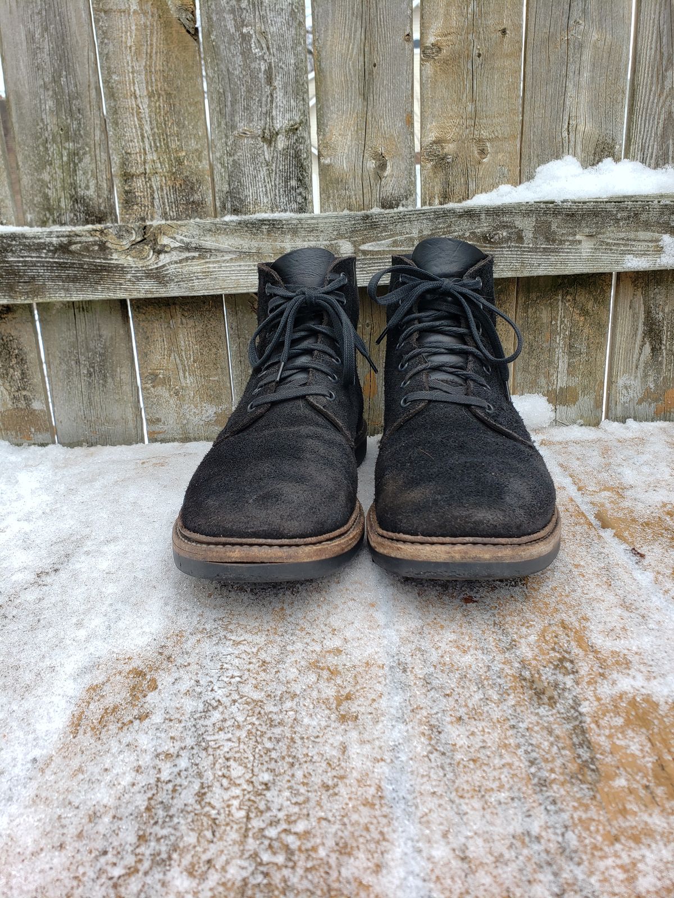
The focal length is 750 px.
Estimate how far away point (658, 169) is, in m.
0.699
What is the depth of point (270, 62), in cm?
67.1
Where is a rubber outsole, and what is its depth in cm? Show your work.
Pixel: (463, 554)
Edge pixels: (371, 552), (556, 554)
Size in pixels = √((556 − 371)² + (554 − 552)²) = 185 px
Physical size ≈ 10.5 cm
Distance from the camera = focal length × physical size / size in pixels = 750 × 10.5 / 185 = 42.6 cm
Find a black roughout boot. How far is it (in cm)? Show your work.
Pixel: (454, 431)
Edge pixels: (432, 240), (473, 577)
Size in pixels = √((473 − 432)² + (577 − 240)²) = 339 px
Physical size ≈ 22.2 cm
Distance from the camera = focal length × physical size / size in pixels = 750 × 22.2 / 339 = 49.1 cm
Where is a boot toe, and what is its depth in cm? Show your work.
Pixel: (273, 487)
Edge pixels: (185, 499), (356, 474)
Size in pixels = √((356 − 185)² + (499 − 474)²) = 173 px
Physical size ≈ 10.6 cm
Distance from the camera = focal length × physical size / size in pixels = 750 × 10.6 / 173 = 46.0 cm
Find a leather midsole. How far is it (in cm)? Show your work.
Pixel: (268, 546)
Edge pixels: (174, 550), (359, 539)
Size in pixels = √((359 − 174)² + (550 − 539)²) = 185 px
Physical size ≈ 10.6 cm
Distance from the camera = focal length × physical size / size in pixels = 750 × 10.6 / 185 = 43.0 cm
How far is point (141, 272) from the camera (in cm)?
68.9
